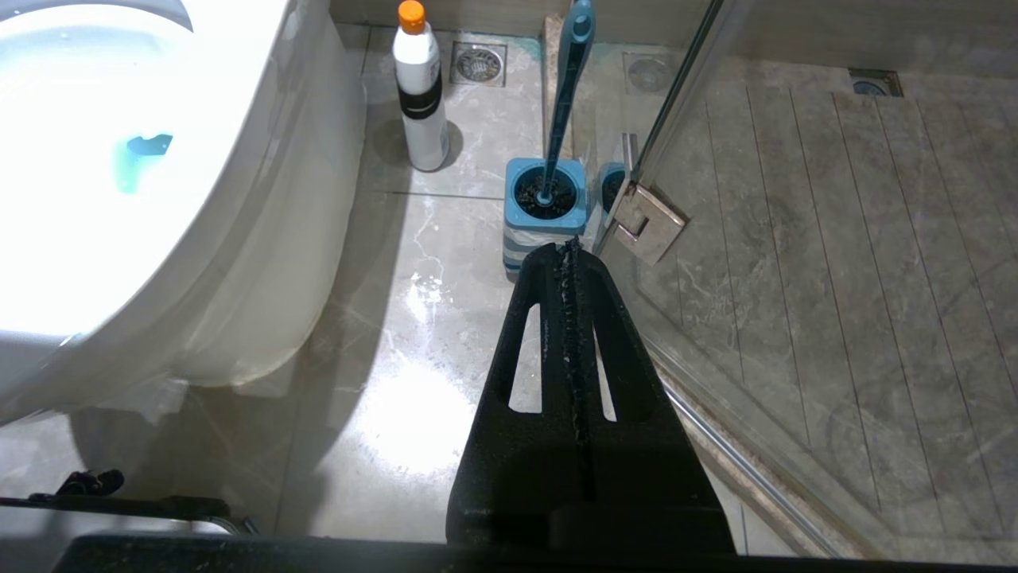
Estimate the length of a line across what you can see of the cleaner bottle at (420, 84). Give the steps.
Real size ≈ 6.1 cm
Endpoints: (398, 88), (441, 82)
Size in the image = sqrt((441 - 398)^2 + (88 - 82)^2) = 43 px
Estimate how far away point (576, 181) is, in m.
0.65
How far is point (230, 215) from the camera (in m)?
0.39
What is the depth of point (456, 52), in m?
0.94
